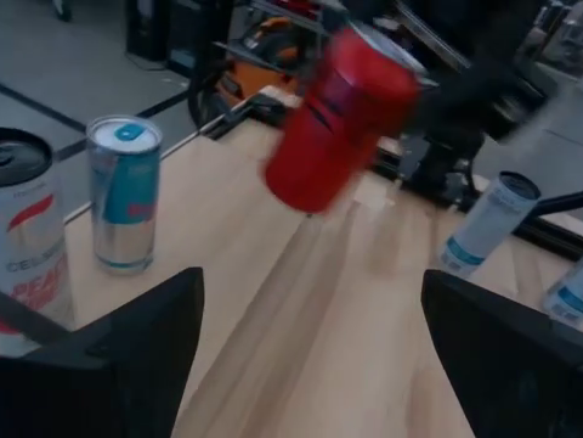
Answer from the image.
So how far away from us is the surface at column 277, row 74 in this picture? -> That's 94.6 inches.
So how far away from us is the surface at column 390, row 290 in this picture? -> That's 20.2 inches.
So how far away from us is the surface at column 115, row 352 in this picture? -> That's 2.4 inches.
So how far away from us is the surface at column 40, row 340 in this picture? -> That's 6.3 inches.
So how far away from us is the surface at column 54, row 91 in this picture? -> That's 87.5 inches.
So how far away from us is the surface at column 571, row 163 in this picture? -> That's 135.3 inches.
